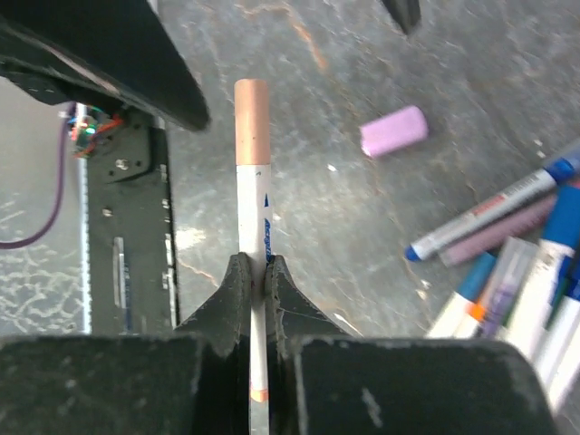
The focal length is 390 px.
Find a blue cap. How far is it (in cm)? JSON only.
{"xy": [567, 217], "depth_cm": 20.3}
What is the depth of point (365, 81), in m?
0.292
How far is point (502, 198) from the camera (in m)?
0.231
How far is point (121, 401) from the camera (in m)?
0.031
